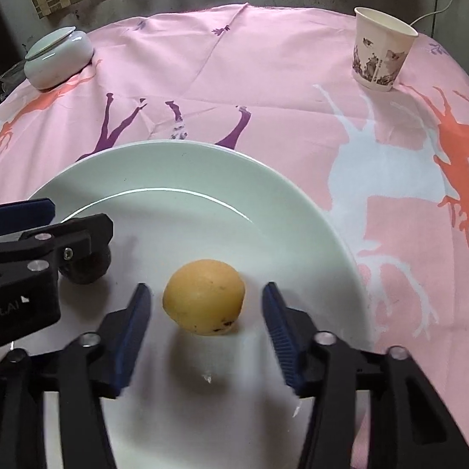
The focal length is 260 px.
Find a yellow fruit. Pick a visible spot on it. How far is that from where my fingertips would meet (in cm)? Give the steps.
Where the fingertips would meet: at (209, 295), depth ≈ 12.9 cm
Yellow fruit: at (205, 293), depth ≈ 11.1 cm
Ahead = object depth − fingertip depth = 11.1 − 12.9 = -1.8 cm
Right of the fingertips ≈ -0.2 cm
Down from the fingertips ≈ -0.6 cm
Straight-line distance = √(ahead² + right² + down²) = √((-1.8)² + (-0.2)² + (-0.6)²) = 1.9 cm
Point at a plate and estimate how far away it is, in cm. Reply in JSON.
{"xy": [207, 418], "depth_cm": 10.7}
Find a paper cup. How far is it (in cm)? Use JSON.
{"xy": [384, 40], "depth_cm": 15.9}
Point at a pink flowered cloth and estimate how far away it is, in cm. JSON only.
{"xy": [419, 176], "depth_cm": 15.1}
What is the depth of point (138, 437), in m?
0.10
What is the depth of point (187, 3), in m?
0.74
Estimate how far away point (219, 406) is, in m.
0.11
